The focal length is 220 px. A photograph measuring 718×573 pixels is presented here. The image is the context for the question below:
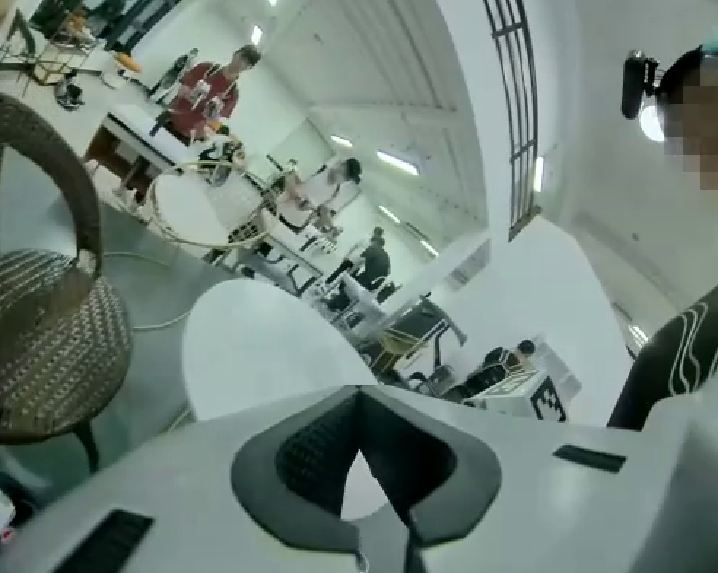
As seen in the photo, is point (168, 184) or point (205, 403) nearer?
point (205, 403)

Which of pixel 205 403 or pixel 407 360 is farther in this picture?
pixel 407 360

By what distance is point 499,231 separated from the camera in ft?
9.284

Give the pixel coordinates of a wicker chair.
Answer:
(21, 331)

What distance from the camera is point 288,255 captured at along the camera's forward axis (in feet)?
5.455

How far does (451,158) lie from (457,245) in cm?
119.5

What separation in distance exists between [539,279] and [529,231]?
91.4 centimetres

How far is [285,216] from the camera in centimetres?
192.4

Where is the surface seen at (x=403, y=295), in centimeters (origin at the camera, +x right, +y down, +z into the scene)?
(59.6, 11.9, 291.3)

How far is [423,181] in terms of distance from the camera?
12.426 ft

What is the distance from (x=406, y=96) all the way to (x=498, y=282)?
9.628ft

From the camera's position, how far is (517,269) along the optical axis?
3.023m

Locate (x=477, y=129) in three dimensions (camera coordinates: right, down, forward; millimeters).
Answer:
(1052, -1373, 1539)

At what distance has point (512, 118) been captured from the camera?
181.7cm

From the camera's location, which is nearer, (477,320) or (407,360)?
(407,360)

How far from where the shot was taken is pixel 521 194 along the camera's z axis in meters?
2.838

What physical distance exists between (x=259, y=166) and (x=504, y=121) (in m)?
5.848

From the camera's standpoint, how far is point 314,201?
6.434 ft
